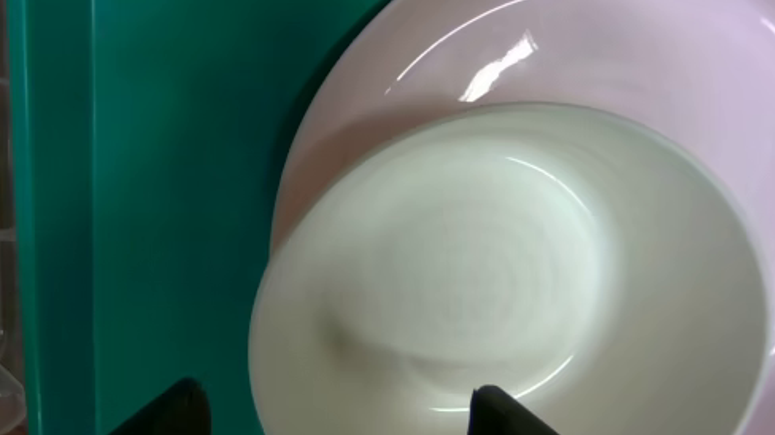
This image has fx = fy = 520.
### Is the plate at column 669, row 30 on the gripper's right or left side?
Right

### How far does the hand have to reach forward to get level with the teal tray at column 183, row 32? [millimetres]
86 millimetres

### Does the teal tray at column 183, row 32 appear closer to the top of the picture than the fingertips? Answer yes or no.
Yes

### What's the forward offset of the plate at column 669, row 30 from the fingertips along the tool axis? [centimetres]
8.0 centimetres

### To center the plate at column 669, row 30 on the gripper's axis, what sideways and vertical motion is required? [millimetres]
92 millimetres to the right, then 58 millimetres up

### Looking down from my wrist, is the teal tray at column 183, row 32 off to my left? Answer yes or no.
Yes

